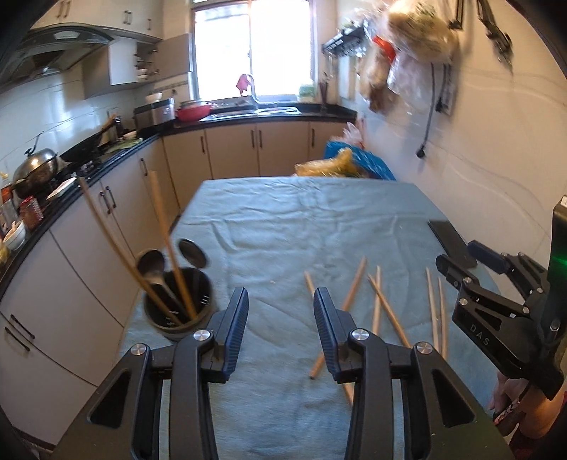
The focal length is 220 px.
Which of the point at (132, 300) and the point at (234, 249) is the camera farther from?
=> Looks like the point at (132, 300).
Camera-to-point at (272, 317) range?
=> 286 millimetres.
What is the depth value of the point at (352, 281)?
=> About 332 millimetres.
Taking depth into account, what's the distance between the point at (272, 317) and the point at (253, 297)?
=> I'd say 45 millimetres.
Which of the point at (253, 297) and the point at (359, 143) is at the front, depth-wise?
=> It looks like the point at (253, 297) is nearer.
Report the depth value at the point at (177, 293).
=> The depth is 223 millimetres.
